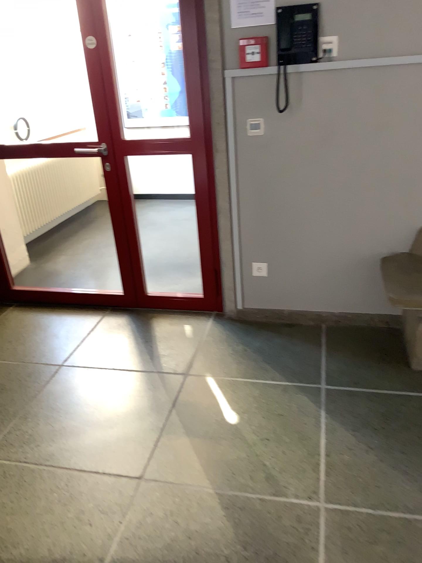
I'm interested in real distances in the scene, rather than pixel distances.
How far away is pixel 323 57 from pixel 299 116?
0.29 metres

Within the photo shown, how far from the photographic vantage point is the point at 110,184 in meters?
2.83

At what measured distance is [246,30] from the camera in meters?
2.26

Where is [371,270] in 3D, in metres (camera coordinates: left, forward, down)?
(-0.90, 2.64, -0.06)

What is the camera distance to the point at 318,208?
2.55 meters

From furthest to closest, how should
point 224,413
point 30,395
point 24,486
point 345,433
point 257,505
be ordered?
point 30,395, point 224,413, point 345,433, point 24,486, point 257,505

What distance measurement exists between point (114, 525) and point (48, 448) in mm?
531

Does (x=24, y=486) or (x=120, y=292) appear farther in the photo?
(x=120, y=292)

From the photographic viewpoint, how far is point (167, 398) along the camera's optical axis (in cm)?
230

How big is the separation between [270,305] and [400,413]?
102 cm

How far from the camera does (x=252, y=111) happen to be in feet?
7.93

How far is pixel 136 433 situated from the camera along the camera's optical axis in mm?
2089

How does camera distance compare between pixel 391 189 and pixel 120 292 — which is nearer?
pixel 391 189

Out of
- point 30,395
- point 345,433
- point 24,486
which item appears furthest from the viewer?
point 30,395

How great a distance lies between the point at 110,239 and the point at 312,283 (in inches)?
93.3

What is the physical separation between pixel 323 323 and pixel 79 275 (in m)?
1.95

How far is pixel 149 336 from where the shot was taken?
284 cm

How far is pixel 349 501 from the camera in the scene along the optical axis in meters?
1.70

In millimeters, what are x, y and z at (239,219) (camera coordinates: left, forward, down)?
(-165, 2686, -353)

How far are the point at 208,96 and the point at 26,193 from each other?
242cm

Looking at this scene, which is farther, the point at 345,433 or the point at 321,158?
the point at 321,158

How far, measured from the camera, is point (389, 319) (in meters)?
2.68

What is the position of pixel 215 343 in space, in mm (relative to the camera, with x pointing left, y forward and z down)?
(-26, 2712, 356)
